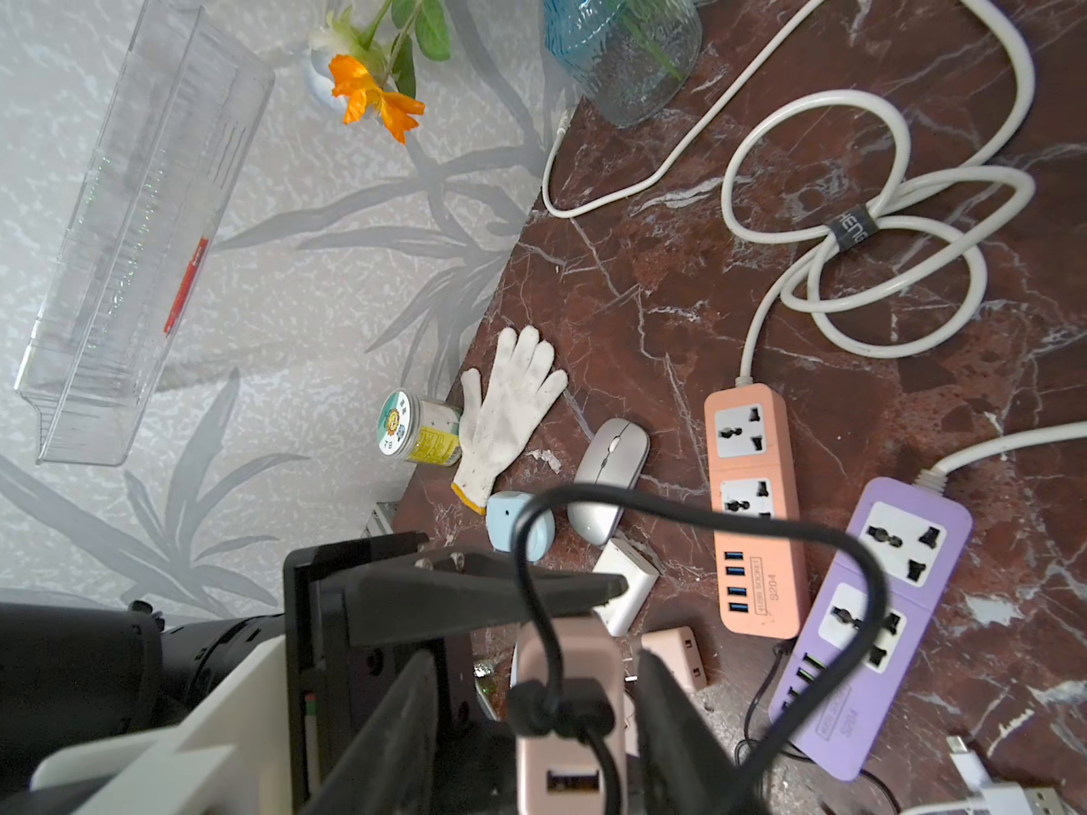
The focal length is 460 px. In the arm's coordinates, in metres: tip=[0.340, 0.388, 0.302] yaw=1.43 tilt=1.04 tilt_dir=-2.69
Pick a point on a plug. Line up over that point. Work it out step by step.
Plug: at (558, 704)
Spot straight below the gripper: (593, 661)
Offset right in the image ≈ -0.005 m
Offset up in the image ≈ -0.008 m
Image right, in the arm's axes = (cos(yaw), sin(yaw)) = (cos(1.43), sin(1.43)) = (0.140, 0.990)
Image up, in the arm's axes = (-sin(yaw), cos(yaw)) = (-0.990, 0.140)
Move = offset right × image right + offset up × image up = -0.005 × (0.140, 0.990) + (-0.008) × (-0.990, 0.140) = (0.007, -0.006) m
Target = tip + move = (0.340, 0.388) + (0.007, -0.006) = (0.347, 0.382) m
Length of the move = √(0.007² + (-0.006)²) = 0.009 m
Lined up to begin with (within 0.02 m)? 0.009 < 0.02, so yes
